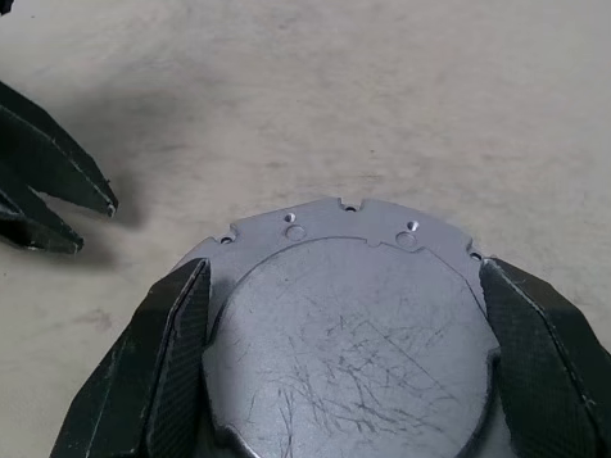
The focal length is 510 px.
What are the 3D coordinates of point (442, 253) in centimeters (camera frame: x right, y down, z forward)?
(3.0, 0.5, 11.3)

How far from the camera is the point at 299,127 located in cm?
19.1

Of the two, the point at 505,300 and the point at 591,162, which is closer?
the point at 505,300

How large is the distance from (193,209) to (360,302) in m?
0.079

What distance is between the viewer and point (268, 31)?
24.4cm

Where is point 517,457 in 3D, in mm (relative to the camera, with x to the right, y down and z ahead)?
(35, 38, 86)

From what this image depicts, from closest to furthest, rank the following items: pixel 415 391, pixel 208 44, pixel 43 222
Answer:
1. pixel 415 391
2. pixel 43 222
3. pixel 208 44

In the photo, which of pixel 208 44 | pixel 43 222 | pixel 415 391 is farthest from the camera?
pixel 208 44

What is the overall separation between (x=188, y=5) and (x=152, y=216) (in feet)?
0.506

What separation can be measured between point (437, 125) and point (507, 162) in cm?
3.0

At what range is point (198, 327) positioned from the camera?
0.310 ft

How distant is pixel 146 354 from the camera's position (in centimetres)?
7.4

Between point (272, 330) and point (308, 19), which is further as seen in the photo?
point (308, 19)

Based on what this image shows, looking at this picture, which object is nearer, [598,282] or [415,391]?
[415,391]

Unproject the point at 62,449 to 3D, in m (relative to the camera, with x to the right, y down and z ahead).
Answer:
(-0.030, 0.028, 0.063)

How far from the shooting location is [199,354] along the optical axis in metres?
0.094

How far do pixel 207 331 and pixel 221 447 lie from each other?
22 mm

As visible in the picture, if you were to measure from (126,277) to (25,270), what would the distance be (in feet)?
0.104

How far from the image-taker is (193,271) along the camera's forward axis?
0.329ft

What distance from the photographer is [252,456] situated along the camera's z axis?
0.275 ft

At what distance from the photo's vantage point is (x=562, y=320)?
0.262 feet

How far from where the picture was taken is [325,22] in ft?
0.823

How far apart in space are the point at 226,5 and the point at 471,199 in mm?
175
